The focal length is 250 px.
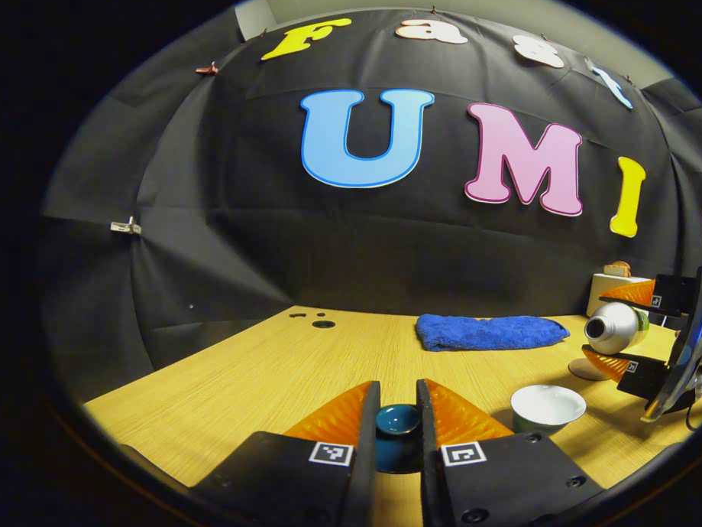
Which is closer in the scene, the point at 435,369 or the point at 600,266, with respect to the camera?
the point at 435,369

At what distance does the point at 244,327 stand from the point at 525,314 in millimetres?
802

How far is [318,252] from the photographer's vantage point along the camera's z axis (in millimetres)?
629

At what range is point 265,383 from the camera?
272mm

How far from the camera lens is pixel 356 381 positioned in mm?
299

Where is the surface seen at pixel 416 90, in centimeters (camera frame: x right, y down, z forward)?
(14.1, -52.3, 47.8)

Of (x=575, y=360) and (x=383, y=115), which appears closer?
(x=575, y=360)

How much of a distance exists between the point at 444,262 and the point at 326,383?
0.43 meters

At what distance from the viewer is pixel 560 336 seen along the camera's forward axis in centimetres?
36.0

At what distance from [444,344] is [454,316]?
21.4 cm

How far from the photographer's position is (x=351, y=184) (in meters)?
0.56

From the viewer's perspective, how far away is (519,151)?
455 mm

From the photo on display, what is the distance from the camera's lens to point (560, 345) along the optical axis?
0.35 m

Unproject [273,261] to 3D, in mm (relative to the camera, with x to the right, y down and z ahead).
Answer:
(-216, -6, 651)

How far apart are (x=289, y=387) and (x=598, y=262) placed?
0.87 meters

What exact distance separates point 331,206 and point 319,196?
4.4 cm

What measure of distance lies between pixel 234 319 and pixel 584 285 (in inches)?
42.22

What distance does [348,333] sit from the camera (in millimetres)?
501

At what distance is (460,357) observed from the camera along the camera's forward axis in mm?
371

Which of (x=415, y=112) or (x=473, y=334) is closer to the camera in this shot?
(x=473, y=334)

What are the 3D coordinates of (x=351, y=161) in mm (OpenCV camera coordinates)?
(-7, -275, 541)
